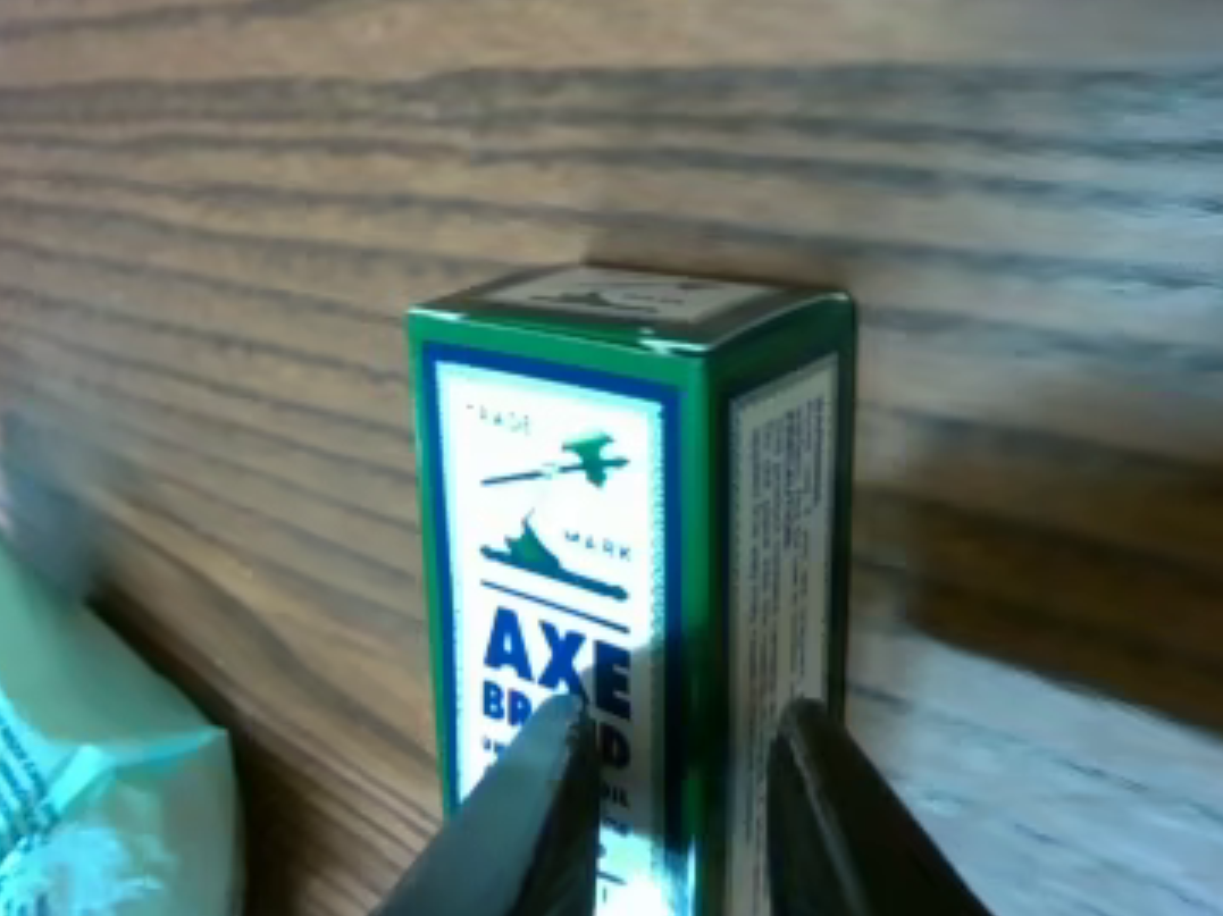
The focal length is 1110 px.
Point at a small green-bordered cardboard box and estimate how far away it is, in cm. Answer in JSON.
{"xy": [631, 393], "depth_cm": 8.5}
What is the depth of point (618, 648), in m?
0.090
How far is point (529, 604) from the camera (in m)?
0.095
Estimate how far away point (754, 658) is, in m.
0.094
